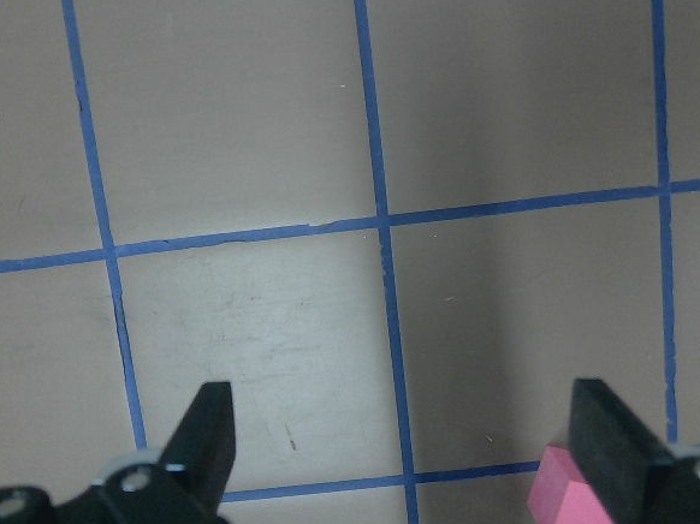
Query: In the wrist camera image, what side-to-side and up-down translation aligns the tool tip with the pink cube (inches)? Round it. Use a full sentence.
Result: Pointing the fingers straight at the pink cube calls for a shift of 6 inches to the right and 9 inches down.
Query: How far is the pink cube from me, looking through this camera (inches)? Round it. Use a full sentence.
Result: The pink cube has a depth from the camera of 17 inches.
